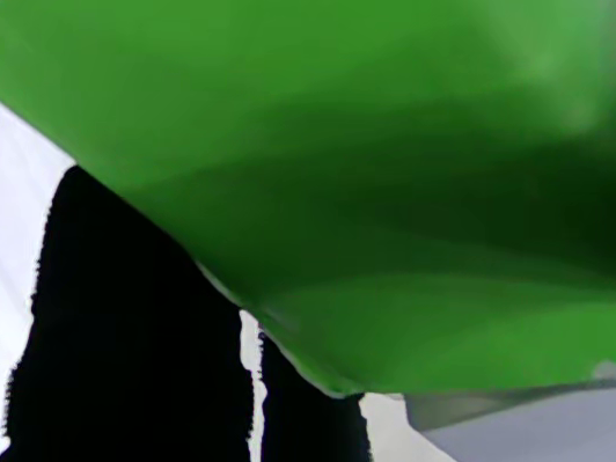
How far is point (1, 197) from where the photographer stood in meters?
0.428

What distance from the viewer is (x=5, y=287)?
0.432m

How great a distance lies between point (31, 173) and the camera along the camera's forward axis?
0.441 meters

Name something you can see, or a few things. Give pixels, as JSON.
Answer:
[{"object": "green blade", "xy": [328, 110]}]

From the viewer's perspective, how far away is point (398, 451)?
0.820 meters

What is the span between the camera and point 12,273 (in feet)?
1.424
